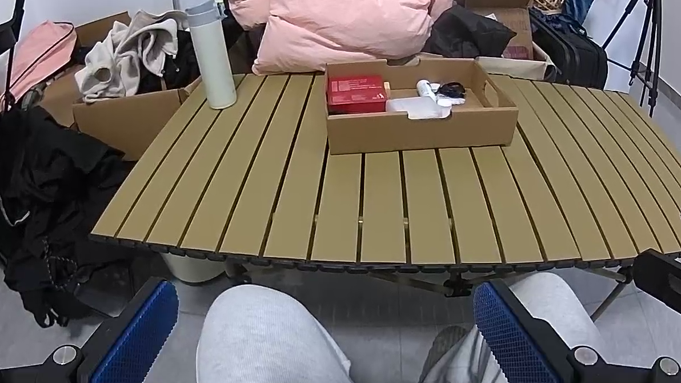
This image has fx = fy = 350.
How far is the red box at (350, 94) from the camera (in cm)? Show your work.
Physical size ≈ 10.8 cm
Endpoints: (327, 96), (387, 93)
Apparent size = √((387 - 327)² + (96 - 93)²) = 60 px
Distance = focal length × physical size / apparent size = 350 × 10.8 / 60 = 63.0 cm
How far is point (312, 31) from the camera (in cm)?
71.6
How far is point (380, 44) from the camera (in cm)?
72.4
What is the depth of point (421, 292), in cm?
87.8
